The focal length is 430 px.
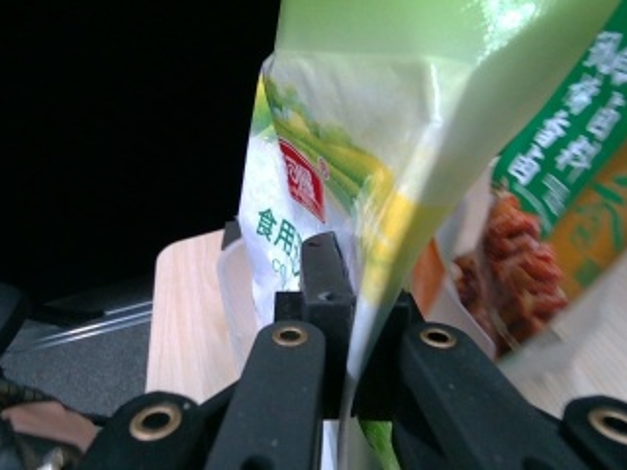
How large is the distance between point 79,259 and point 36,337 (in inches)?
15.43

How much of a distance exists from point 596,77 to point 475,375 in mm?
277

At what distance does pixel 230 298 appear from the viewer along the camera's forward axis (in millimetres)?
292

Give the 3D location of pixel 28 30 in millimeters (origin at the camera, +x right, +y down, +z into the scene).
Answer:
(-524, -377, 755)

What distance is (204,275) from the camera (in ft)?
1.42

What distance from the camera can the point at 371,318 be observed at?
0.246 ft

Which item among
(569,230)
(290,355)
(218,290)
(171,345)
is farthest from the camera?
(218,290)

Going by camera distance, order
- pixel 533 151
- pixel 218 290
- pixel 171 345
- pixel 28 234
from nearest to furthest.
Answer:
pixel 533 151
pixel 171 345
pixel 218 290
pixel 28 234

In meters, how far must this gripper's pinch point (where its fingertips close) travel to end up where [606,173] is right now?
0.20

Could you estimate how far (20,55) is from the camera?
0.78 m

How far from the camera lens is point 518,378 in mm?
292

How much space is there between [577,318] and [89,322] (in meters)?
1.32

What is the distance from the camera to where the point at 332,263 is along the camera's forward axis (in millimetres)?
94

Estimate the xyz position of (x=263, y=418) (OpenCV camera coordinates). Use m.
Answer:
(-0.006, 0.023, 0.054)

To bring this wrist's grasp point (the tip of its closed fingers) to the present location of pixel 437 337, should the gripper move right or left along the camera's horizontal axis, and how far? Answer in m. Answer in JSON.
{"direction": "right", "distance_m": 0.017}

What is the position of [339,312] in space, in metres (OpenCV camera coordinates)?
(0.005, 0.014, 0.080)

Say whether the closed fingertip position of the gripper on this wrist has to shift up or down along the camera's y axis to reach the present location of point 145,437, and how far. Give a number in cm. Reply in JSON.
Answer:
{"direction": "down", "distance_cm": 1.9}

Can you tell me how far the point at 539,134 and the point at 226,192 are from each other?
826 mm

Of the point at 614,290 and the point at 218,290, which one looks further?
the point at 218,290

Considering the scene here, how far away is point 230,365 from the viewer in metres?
0.35

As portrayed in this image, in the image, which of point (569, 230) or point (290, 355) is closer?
point (290, 355)

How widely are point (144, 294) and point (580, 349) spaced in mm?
1206

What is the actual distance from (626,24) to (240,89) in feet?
2.47

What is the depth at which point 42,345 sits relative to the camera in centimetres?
123.0

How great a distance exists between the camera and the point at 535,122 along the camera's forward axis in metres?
0.30

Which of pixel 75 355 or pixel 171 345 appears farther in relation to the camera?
pixel 75 355

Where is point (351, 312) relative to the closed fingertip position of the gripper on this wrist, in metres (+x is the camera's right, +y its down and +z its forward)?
(0.003, 0.008, -0.033)
